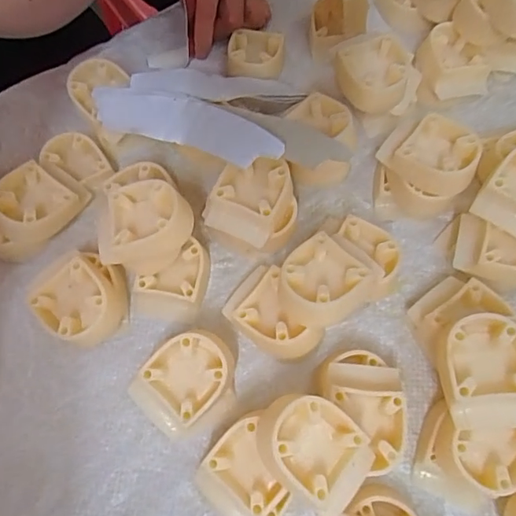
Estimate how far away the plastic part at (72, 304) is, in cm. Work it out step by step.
Edge pixels: (28, 298), (128, 298)
Actual size: about 6.8 cm
Size in the image = 128 - 28 = 100 px
Focal length: about 480 px
Depth = focal length * actual size / size in the image = 480 * 6.8 / 100 = 32.6 cm
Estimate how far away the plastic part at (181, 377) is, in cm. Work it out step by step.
Edge pixels: (151, 420), (227, 345)
Actual size: about 6.7 cm
Size in the image = sqrt((227 - 151)^2 + (420 - 345)^2) = 107 px
Depth = focal length * actual size / size in the image = 480 * 6.7 / 107 = 30.1 cm
